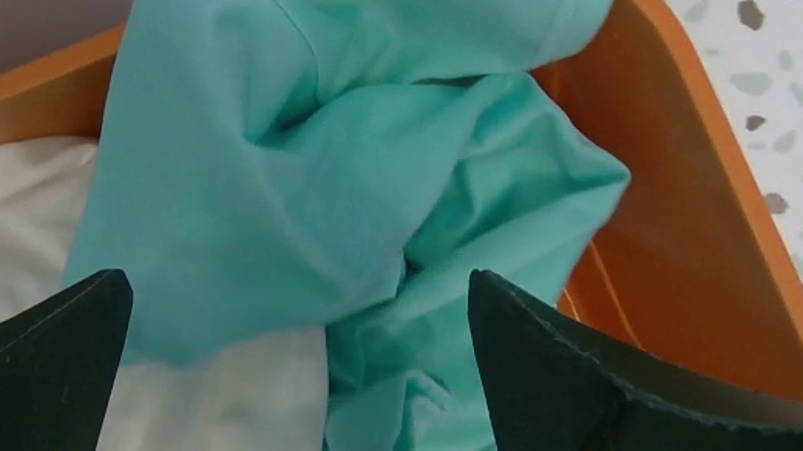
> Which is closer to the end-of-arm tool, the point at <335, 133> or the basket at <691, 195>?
point at <335, 133>
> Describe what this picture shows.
Crumpled teal fabric and some white fabric lie in an orange container on a speckled white surface, with two dark gripper fingers in the foreground.
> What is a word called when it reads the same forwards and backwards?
It is called a palindrome.
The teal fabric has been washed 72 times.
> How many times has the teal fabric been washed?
72 times
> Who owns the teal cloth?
Can't tell from the photo.
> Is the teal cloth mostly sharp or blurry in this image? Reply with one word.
Blurry
